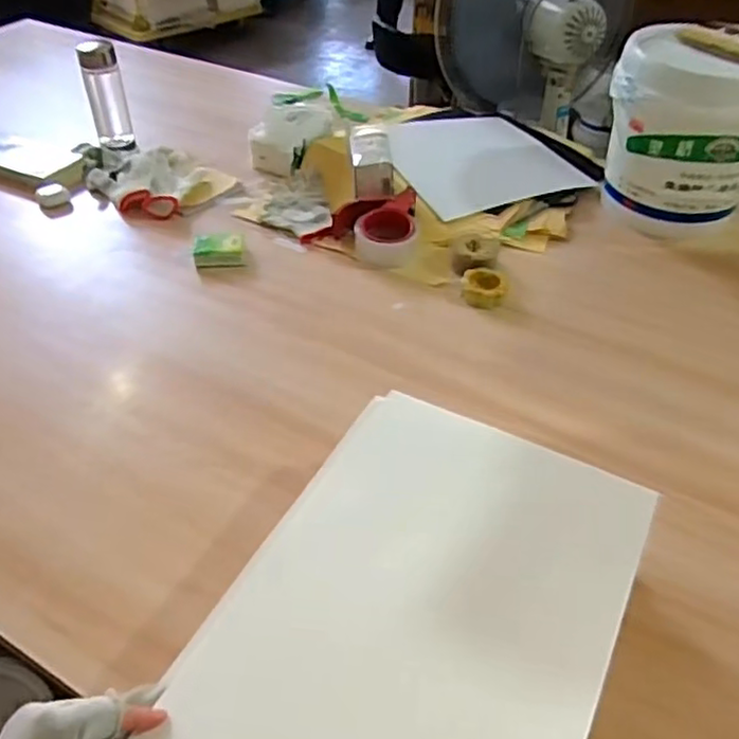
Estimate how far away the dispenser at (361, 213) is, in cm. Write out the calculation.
Opposite edges: (300, 242), (414, 210)
Actual size ~ 18.2 cm
Size in pixels = sqrt((414 - 300)**2 + (242 - 210)**2) = 118 px
Focal length ~ 690 px
Distance from the camera = focal length * actual size / size in pixels = 690 * 18.2 / 118 = 106.4 cm
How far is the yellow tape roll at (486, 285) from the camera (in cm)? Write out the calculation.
Opposite edges: (461, 288), (507, 288)
Actual size ~ 6.6 cm
Size in pixels = 507 - 461 = 46 px
Distance from the camera = focal length * actual size / size in pixels = 690 * 6.6 / 46 = 99.0 cm
